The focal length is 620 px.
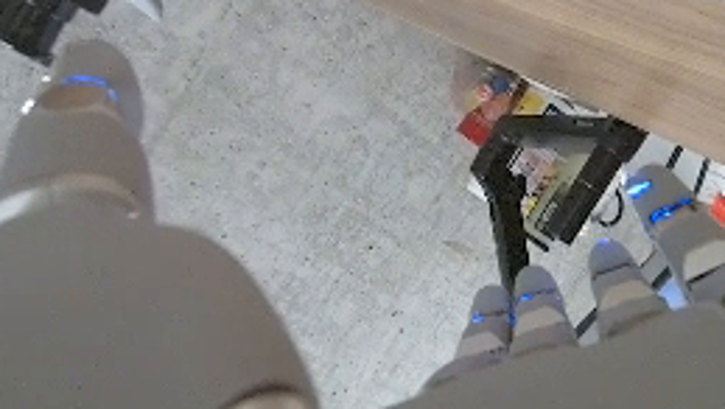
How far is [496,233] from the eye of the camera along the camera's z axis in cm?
94.2

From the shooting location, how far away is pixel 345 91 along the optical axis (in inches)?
43.75

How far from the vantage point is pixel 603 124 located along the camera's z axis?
0.69 meters

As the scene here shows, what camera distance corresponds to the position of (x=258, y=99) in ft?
3.41

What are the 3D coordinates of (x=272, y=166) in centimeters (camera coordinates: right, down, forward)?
(-15.2, -6.1, 109.7)

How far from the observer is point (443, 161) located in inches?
50.62

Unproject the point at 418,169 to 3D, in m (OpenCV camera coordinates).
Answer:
(0.118, -0.066, 1.259)

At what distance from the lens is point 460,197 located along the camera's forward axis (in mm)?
1349

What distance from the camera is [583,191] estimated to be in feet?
2.24

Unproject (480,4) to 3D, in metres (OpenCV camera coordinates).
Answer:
(0.117, -0.180, 0.597)

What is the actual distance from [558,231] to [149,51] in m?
0.63

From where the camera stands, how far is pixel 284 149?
1.09 meters

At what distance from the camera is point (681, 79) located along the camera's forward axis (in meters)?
0.42

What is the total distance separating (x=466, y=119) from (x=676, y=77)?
0.78 metres
